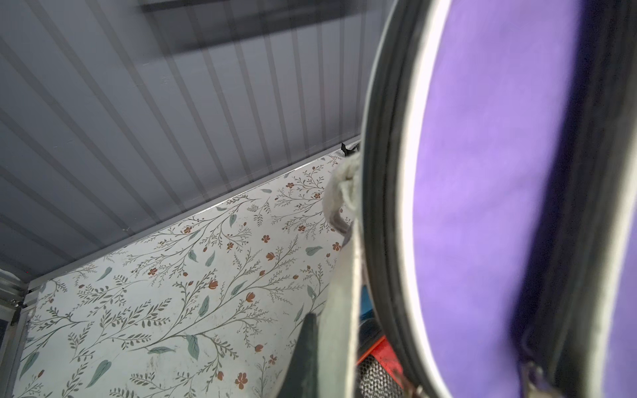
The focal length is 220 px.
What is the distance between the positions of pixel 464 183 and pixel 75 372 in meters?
0.528

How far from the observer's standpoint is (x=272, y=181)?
0.555 m

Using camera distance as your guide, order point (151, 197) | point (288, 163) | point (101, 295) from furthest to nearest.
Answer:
point (288, 163), point (151, 197), point (101, 295)

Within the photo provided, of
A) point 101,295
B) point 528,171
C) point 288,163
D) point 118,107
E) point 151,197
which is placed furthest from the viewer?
point 288,163

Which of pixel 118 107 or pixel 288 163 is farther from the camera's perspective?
pixel 288 163

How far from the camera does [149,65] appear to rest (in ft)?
1.160

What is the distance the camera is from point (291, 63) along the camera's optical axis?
459mm

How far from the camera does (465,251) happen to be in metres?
0.070

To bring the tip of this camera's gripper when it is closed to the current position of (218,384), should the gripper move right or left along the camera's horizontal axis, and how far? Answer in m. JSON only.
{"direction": "left", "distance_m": 0.135}

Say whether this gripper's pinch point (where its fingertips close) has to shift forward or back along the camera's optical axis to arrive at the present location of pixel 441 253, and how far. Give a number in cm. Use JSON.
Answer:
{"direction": "back", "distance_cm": 2.7}

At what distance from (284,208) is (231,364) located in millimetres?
274

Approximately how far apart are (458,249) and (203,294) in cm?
42.1

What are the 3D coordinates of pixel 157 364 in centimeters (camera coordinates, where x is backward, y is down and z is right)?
(-32.2, 22.5, -23.3)

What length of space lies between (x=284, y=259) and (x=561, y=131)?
1.294ft

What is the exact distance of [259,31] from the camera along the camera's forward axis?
0.399 meters

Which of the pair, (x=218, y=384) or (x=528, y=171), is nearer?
(x=528, y=171)

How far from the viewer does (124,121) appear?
378 millimetres

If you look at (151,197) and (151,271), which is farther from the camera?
(151,197)

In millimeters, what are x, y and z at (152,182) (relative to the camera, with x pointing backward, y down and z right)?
(-457, -30, -339)

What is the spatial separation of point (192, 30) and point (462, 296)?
0.468 metres

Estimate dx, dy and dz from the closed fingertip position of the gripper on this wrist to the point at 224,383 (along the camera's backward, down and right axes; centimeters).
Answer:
(-20.7, 18.5, -12.8)

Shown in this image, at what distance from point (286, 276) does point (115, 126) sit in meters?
0.377

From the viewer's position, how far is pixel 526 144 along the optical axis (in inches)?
2.63

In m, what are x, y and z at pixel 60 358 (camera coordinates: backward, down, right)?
(-0.335, 0.225, -0.388)

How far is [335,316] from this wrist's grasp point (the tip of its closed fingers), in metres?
0.028

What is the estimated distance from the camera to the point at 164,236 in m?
0.468

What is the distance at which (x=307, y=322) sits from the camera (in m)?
0.082
